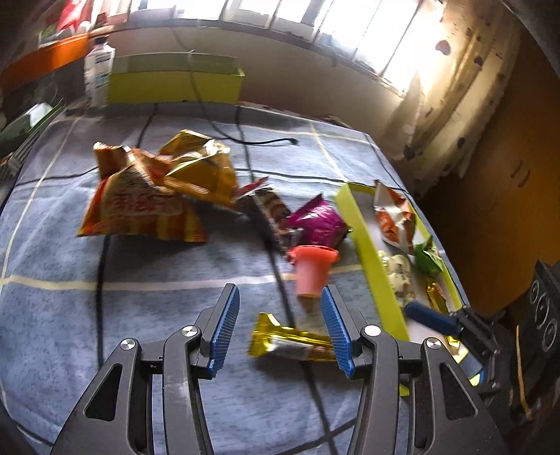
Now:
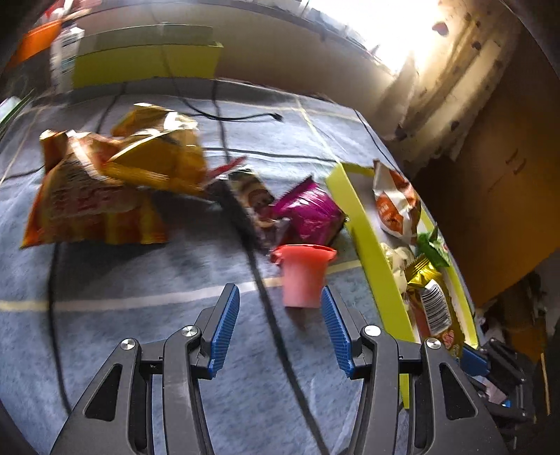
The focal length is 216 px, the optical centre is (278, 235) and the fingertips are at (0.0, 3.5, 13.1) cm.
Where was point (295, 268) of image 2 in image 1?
[306, 265]
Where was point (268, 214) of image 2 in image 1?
[286, 224]
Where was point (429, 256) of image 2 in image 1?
[425, 262]
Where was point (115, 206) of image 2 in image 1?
[166, 210]
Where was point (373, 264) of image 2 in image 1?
[371, 267]
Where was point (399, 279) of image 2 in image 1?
[394, 279]
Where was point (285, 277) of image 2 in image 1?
[298, 273]
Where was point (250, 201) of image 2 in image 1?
[272, 213]
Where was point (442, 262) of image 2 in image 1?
[437, 268]
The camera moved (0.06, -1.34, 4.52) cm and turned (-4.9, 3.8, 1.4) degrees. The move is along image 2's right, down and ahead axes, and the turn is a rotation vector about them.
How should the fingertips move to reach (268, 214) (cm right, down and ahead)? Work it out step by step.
Match in image 1: (286, 224)
Lens distortion: small
Without the rotation = (286, 224) rotated by (4.9, -3.8, -1.4) degrees = (271, 205)
Shift in y = 205 - 214 = -9 px, too small to triangulate
Depth by eye ~ 18.6 cm
Right of the camera = (x - centre x) * depth / focal length = (268 - 278) * 18.6 / 216 = -0.9 cm
Down from the camera = (y - centre y) * depth / focal length = (214 - 235) * 18.6 / 216 = -1.8 cm
Offset = (right, down, depth) - fingertips = (-0.9, -1.8, 18.6) - (0.0, 3.5, 13.1) = (-0.9, -5.3, 5.5) cm
Between the fingers? no
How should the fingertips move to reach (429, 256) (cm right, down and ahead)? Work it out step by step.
Match in image 1: (425, 262)
Lens distortion: large, but it mostly cancels out here
Without the rotation = (425, 262) rotated by (4.9, -3.8, -1.4) degrees = (404, 239)
Shift in x = 404 - 429 = -25 px
Pixels from centre = 404 - 278 = 126 px
Depth = (focal length * move right - pixels from centre * move ahead) / shift = (216 * 0.06 - 126 * 4.52) / (-25) = (12.96 - 569.52) / (-25) = -556.56 / (-25) = 22.3 cm
Right of the camera ~ 19.2 cm
Down from the camera ~ 2.7 cm
Offset = (right, down, depth) - fingertips = (19.2, 2.7, 22.3) - (0.0, 3.5, 13.1) = (19.2, -0.8, 9.2) cm
Between the fingers? no
